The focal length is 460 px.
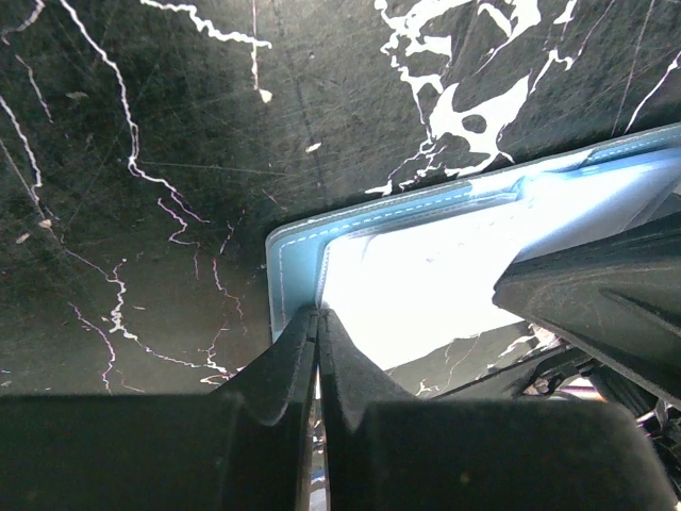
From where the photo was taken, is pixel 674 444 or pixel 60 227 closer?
pixel 60 227

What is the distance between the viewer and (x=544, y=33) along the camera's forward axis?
0.101 metres

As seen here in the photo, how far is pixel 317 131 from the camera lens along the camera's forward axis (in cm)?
9.5

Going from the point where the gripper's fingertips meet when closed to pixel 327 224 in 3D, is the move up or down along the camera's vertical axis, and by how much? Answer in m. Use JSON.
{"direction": "up", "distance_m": 0.027}

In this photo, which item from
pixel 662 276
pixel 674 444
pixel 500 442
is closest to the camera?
pixel 500 442

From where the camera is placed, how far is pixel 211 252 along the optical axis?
11.0 centimetres

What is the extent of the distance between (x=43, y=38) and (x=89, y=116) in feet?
0.044

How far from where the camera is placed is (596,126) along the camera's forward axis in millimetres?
139

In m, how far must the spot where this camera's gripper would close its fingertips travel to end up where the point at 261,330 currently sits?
0.019

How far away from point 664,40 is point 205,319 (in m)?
0.143

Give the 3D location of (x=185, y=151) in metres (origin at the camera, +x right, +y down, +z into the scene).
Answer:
(-0.029, -0.019, 0.085)

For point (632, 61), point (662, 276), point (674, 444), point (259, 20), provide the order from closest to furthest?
point (259, 20) → point (632, 61) → point (662, 276) → point (674, 444)

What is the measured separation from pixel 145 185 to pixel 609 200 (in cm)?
15.1

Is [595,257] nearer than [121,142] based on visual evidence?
No

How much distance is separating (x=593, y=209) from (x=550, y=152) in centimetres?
3.8

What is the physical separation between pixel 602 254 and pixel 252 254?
0.394 feet

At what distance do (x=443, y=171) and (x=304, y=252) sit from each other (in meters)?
0.043

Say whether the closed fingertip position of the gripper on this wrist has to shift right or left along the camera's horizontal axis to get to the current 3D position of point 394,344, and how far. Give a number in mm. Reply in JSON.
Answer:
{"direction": "right", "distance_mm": 30}

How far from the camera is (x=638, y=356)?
16.7 cm

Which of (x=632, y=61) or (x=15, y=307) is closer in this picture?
(x=15, y=307)

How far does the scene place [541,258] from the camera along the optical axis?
0.569 ft

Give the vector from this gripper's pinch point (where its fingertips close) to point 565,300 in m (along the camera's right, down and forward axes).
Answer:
(0.089, -0.003, 0.018)

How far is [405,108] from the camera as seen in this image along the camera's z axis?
101mm

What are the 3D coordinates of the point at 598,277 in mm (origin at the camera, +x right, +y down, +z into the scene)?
(87, 7, 158)

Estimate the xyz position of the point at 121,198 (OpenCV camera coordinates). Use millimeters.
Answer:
(-42, -11, 87)

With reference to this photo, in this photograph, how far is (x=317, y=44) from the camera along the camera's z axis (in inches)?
3.16

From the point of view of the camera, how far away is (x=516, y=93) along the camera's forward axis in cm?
11.2
